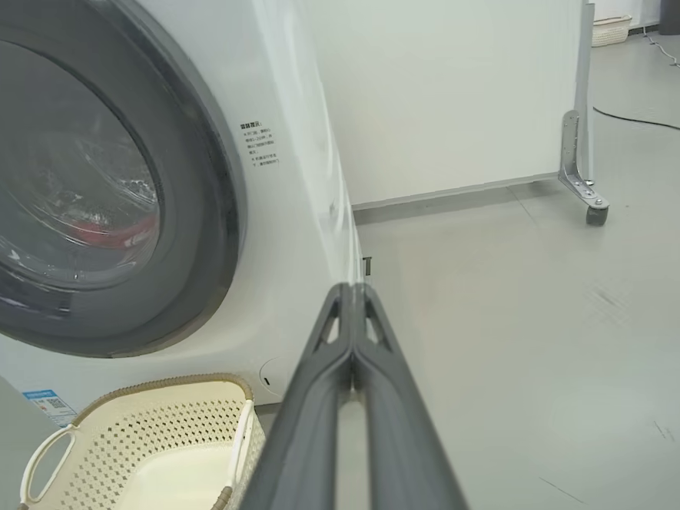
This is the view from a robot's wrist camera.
Input: I need the actual distance from the spot at pixel column 382, row 130 to the spot at pixel column 6, row 14, not the on-screen one. (in centimetres) Leave out the unit.
Output: 72.6
Input: I need the actual distance from the spot at pixel column 471, row 13 to the spot at pixel column 409, row 266, not the on-screen one. (in centimetres) Leave out the unit.
Output: 53.6
Input: I need the actual distance from the spot at pixel column 277, row 40 to the spot at pixel column 102, row 236, not the on-screen one. (in centimetres) Leave out the unit.
Output: 35.9
Input: Pick the farther one: the spot at pixel column 102, row 236 or the spot at pixel column 382, row 130.
Output: spot at pixel column 382, row 130
Input: Which is farther out, the spot at pixel column 471, row 13 or the spot at pixel column 253, row 100?
Output: spot at pixel column 471, row 13
Input: What's the camera's distance to the spot at pixel column 409, row 266? (in centimetres) Leave out the unit.
Output: 88.7
Input: distance camera the spot at pixel column 6, row 14
(in centimetres) Leave out the unit.
Output: 30.2
Input: Find the distance between the spot at pixel column 277, row 40 and the camera. (in centimetres) Leave out the unit.
Output: 35.5
